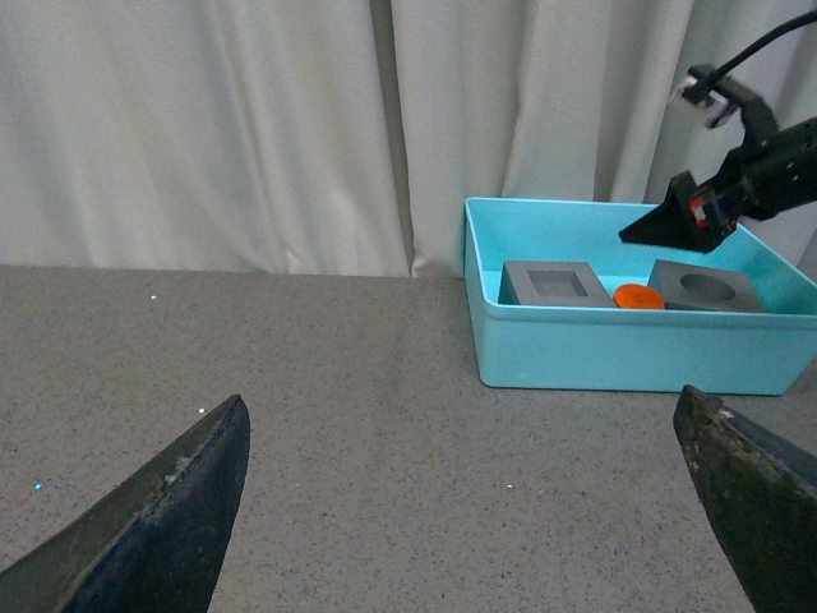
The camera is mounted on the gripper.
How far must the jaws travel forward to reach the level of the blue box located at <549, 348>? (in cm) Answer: 29.5 cm
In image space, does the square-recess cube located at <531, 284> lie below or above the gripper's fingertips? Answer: above
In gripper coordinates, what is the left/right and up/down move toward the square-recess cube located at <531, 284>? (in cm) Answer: right 11.0 cm, then down 15.4 cm
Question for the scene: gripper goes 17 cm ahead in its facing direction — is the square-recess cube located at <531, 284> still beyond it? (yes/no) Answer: yes
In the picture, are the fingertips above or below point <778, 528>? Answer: above
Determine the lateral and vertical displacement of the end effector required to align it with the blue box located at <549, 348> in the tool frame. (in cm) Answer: right 11.5 cm, then down 18.4 cm
